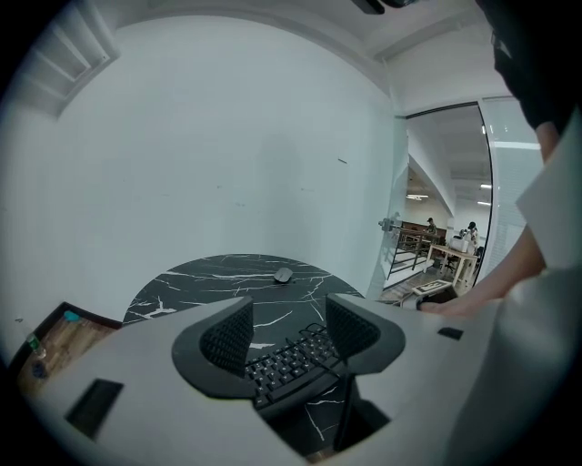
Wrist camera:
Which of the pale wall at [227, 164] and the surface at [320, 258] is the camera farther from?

surface at [320, 258]

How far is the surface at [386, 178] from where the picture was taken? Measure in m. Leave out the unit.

1.147

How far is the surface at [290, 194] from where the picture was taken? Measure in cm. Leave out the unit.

81.4

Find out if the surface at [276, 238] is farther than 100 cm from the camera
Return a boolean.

False

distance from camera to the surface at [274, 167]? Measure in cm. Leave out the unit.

74.6

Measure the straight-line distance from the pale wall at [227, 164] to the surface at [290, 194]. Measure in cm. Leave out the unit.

39.3

